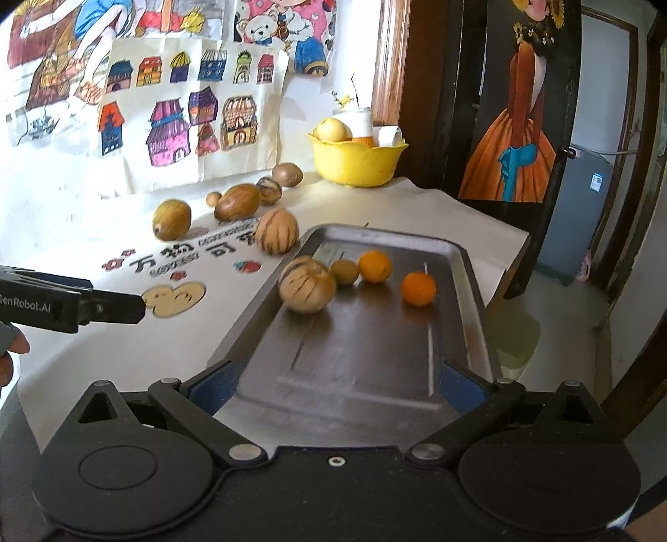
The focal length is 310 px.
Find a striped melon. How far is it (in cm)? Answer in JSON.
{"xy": [307, 284], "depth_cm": 24.9}
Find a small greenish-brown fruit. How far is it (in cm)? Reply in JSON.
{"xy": [344, 271], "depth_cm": 30.8}
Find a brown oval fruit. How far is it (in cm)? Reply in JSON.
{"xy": [237, 201], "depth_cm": 41.1}
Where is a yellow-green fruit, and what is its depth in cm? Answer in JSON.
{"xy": [171, 219], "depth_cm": 34.0}
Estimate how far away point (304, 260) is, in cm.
26.4
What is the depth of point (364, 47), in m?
0.574
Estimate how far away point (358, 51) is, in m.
0.583
